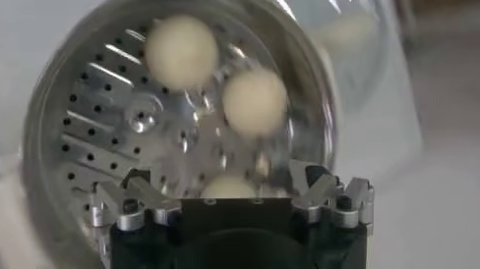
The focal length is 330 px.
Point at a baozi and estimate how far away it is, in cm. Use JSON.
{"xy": [181, 52], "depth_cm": 30.5}
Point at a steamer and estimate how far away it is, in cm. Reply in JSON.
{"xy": [82, 134], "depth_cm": 31.2}
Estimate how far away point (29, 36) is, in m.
0.42
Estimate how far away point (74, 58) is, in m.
0.30
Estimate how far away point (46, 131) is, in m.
0.30
